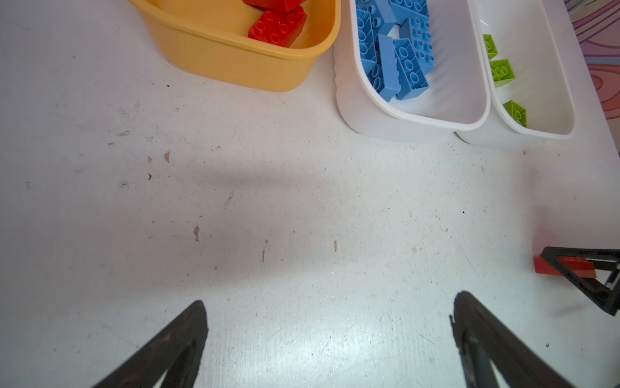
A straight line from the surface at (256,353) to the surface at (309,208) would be 12cm long.
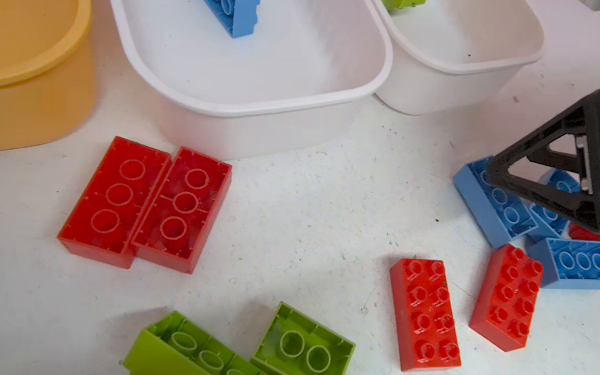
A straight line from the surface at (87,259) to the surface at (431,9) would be 38cm long.
